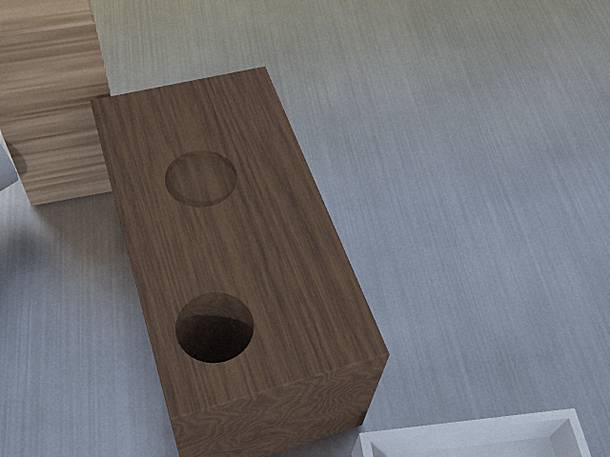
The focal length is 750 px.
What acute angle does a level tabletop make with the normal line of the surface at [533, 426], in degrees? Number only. 1
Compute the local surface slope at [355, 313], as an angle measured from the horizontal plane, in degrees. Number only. 0
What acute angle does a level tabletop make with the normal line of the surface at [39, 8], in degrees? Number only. 90
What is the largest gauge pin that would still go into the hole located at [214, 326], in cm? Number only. 2
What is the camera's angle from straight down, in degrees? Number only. 34
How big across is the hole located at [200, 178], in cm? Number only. 2
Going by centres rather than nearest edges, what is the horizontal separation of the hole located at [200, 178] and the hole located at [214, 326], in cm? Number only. 5
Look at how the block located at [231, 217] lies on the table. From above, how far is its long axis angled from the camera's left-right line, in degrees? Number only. 71
